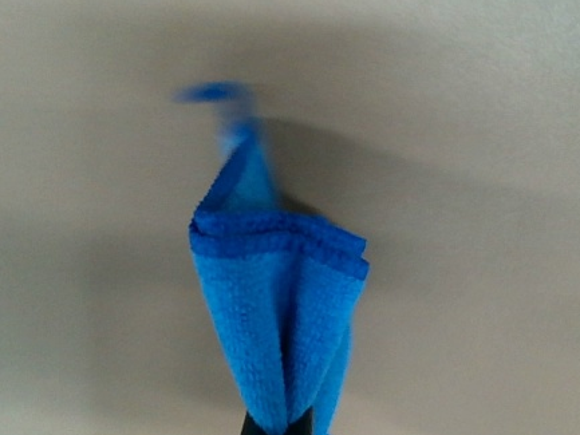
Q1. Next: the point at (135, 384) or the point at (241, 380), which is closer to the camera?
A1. point at (241, 380)

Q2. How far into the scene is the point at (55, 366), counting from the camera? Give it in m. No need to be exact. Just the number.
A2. 0.28

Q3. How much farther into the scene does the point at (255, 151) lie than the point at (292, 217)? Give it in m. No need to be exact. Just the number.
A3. 0.05

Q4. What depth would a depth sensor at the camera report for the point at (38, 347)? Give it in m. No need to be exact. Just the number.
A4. 0.28

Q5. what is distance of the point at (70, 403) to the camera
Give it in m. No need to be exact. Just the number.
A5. 0.29

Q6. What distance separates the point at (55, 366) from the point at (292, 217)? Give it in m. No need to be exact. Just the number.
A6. 0.18

